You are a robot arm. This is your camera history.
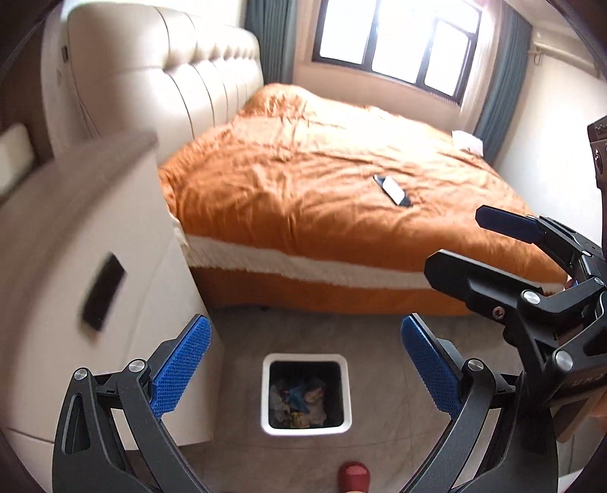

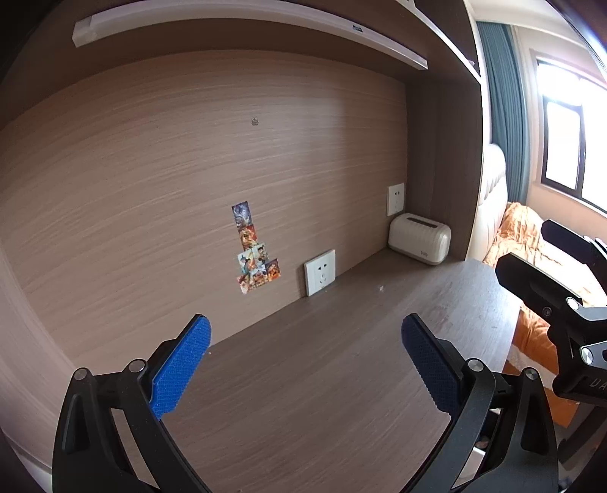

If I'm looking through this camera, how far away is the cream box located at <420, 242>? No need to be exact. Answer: 56 centimeters.
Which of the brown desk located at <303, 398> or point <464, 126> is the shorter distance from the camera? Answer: The brown desk located at <303, 398>.
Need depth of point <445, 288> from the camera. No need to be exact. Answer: 48 centimeters.
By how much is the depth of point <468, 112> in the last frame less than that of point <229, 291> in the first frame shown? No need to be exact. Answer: 31 centimeters.
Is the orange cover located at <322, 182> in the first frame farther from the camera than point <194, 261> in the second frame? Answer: Yes.
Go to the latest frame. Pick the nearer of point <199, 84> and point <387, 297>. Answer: Point <199, 84>.
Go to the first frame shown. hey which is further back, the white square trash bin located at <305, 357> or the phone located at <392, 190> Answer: The phone.
